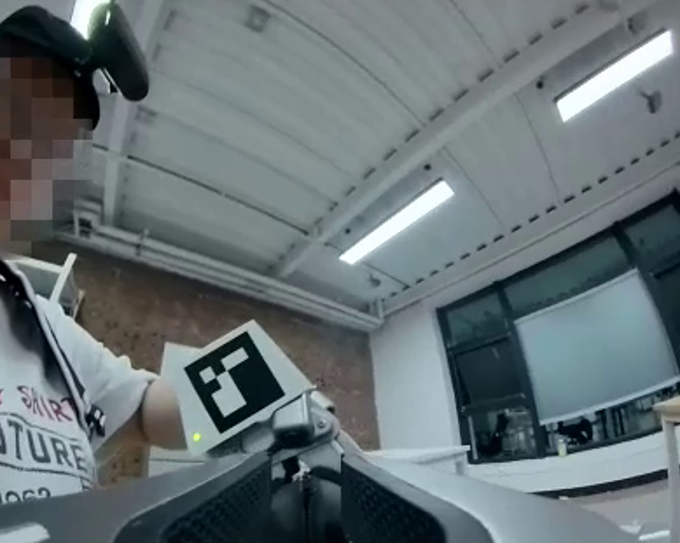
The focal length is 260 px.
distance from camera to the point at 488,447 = 8.1 feet.
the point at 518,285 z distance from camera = 10.0 feet.
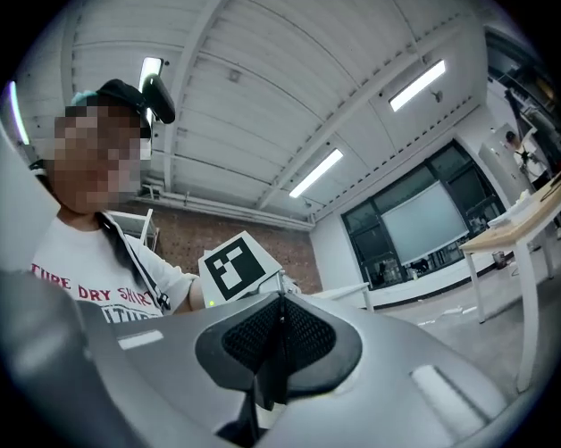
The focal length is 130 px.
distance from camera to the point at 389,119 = 4.9 feet.
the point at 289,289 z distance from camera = 0.5 feet.
